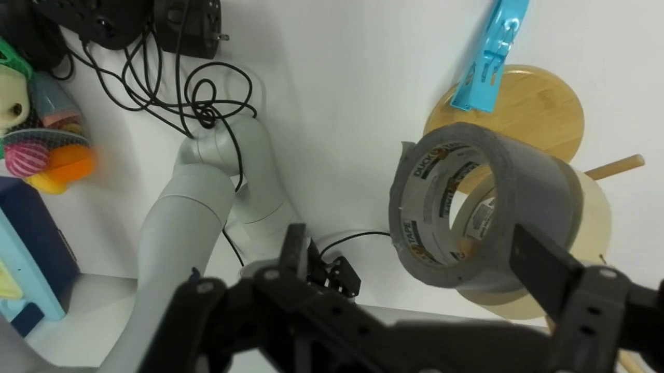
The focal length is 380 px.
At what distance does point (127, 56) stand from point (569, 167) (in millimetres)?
474

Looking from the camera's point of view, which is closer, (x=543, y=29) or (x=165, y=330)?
(x=165, y=330)

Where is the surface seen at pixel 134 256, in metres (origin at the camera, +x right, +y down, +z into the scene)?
(-0.359, 0.124, 0.686)

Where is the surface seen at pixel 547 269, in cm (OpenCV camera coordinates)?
(7.4, 2.9, 13.2)

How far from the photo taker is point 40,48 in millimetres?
446

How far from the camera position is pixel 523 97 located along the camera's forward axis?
1.293ft

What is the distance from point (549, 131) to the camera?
1.351 ft

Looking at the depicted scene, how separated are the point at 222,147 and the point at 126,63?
152 mm

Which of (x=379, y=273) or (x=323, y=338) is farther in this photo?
(x=379, y=273)

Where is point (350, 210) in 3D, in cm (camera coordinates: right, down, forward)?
(2.4, 3.3, 53.8)

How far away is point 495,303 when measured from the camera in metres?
0.233

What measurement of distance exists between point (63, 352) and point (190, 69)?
54.0 centimetres

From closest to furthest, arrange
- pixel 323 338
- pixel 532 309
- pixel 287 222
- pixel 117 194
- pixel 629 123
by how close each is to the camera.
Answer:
pixel 323 338 < pixel 532 309 < pixel 629 123 < pixel 287 222 < pixel 117 194

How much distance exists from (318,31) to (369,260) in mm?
343

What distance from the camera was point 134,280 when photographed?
2.378 ft

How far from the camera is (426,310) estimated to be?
2.088 feet

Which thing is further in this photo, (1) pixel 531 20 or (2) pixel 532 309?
(1) pixel 531 20

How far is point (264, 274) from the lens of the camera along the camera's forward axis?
0.376 feet

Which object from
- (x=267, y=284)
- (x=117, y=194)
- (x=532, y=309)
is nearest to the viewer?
(x=267, y=284)

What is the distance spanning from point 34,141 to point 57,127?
3.1 cm

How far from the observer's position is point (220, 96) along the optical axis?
1.551 feet

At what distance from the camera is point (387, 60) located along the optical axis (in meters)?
0.414

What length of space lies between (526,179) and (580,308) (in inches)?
4.78
